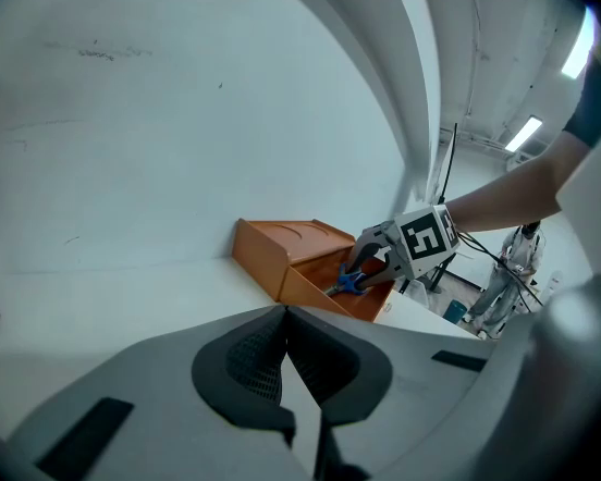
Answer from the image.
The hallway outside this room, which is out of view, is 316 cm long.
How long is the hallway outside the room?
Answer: The hallway outside the room is 316 cm long.
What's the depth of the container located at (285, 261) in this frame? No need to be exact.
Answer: That's 27cm.
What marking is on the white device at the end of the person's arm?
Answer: A black-and-white square fiducial marker
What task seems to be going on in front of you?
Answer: Someone seems to be using a hand-worn gripper to put a blue-handled item into an open box or take it out.
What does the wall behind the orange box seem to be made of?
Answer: Smooth, white-painted board or plaster
